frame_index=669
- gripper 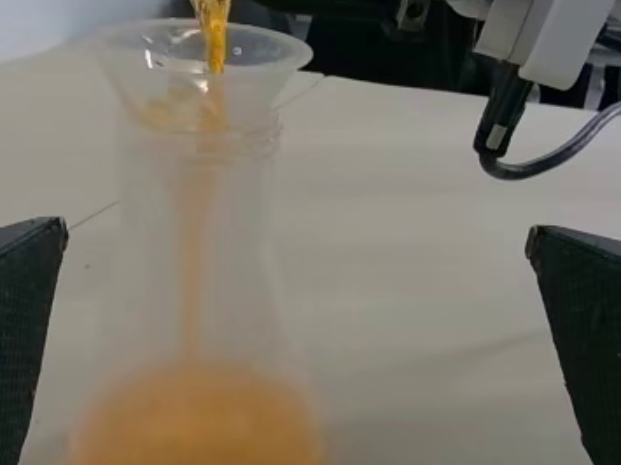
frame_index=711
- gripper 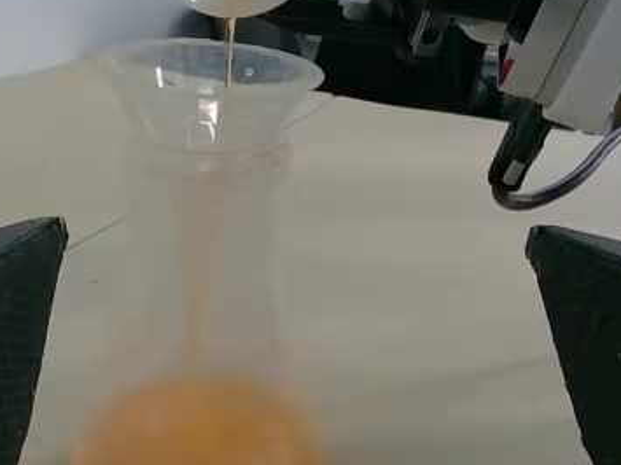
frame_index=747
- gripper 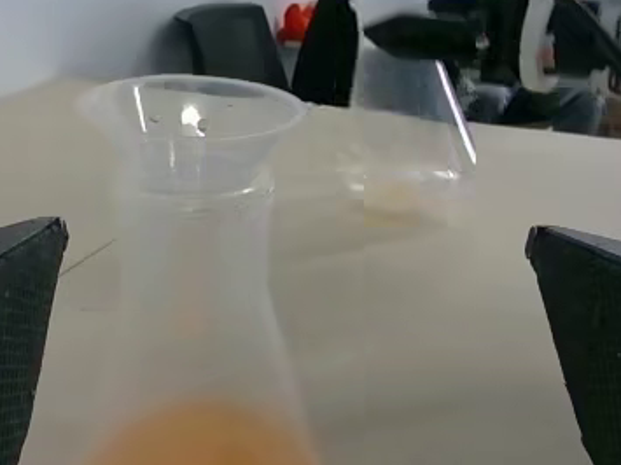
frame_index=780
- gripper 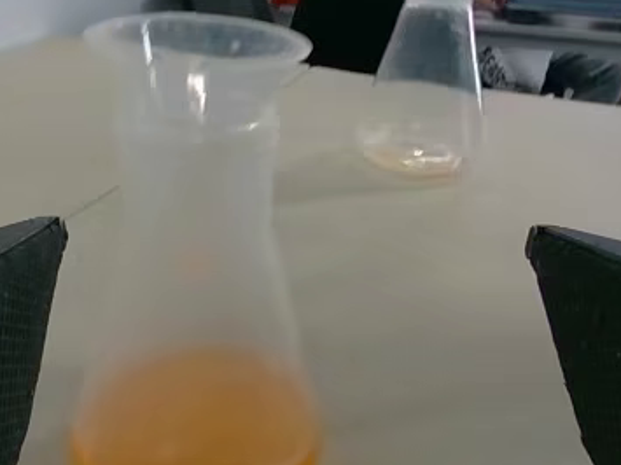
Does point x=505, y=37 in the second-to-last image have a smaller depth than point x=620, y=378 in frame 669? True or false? False
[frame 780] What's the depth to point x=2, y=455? Around 3 in
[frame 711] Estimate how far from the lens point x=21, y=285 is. Around 3 in
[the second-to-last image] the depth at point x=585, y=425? Around 3 in
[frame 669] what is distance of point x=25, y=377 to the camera Around 3 in
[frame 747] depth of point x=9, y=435 Around 3 in
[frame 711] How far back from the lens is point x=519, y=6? Around 8 in
